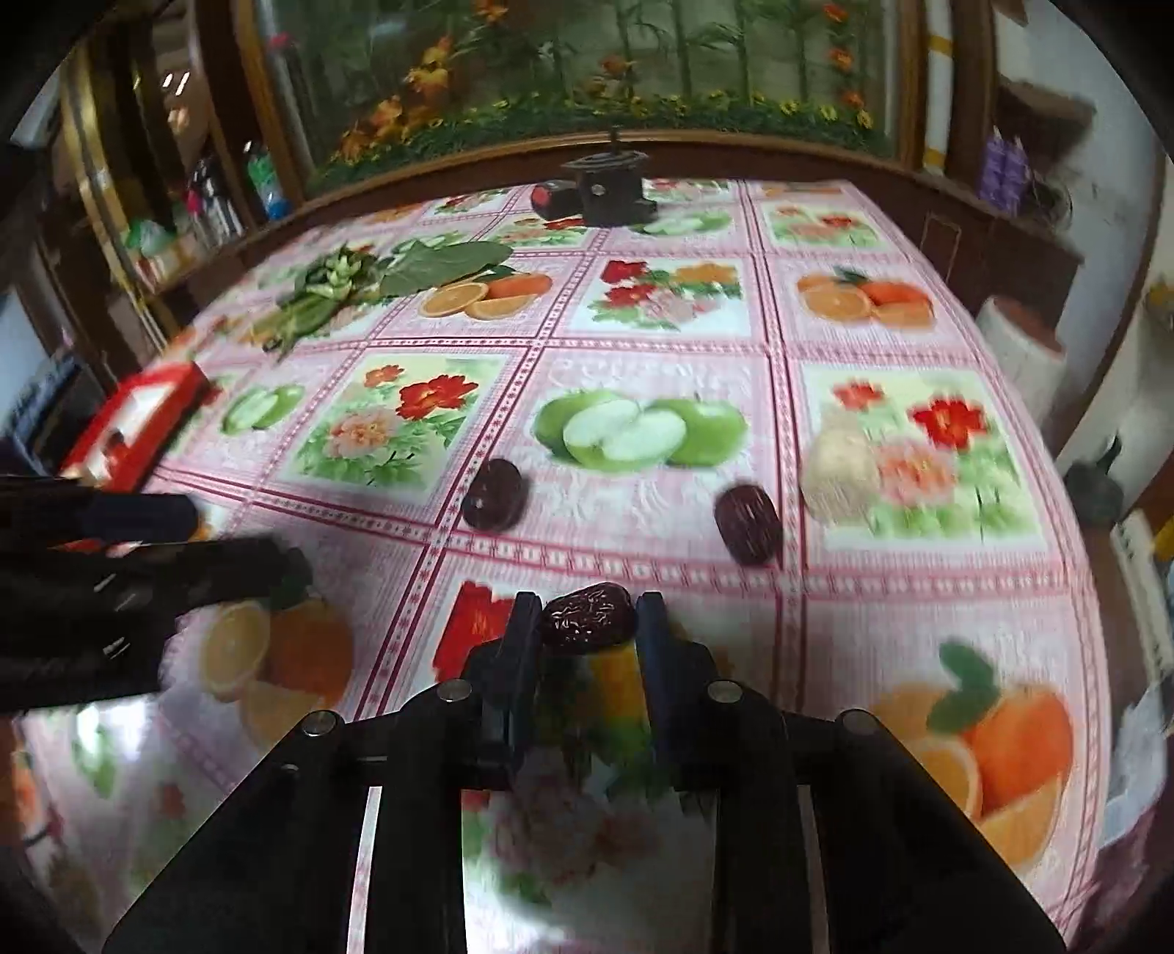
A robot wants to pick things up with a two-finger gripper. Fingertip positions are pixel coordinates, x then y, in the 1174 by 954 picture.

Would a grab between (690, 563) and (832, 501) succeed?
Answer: No

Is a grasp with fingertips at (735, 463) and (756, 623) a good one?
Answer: Yes

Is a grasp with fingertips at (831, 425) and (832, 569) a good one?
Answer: Yes

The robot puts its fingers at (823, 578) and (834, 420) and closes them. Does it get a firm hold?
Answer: Yes

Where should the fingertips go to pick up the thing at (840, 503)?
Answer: [[774, 469], [900, 511]]

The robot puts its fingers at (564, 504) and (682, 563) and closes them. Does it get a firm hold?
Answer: No

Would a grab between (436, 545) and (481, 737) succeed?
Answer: No

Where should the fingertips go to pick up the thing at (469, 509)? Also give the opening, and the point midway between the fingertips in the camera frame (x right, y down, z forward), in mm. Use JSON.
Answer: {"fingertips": [[439, 531], [553, 478]], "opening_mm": 45, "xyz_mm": [-31, 6, 159]}

